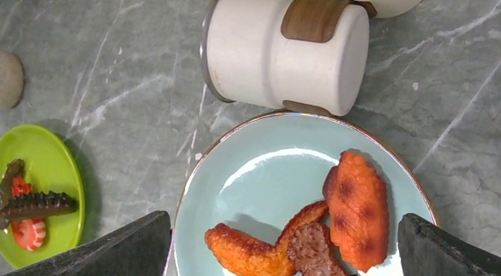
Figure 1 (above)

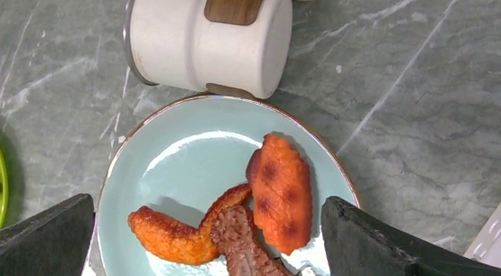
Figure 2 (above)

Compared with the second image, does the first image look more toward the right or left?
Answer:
Left
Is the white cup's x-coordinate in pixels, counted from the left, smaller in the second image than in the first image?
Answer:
Yes
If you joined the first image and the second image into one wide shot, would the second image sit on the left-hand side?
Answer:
No
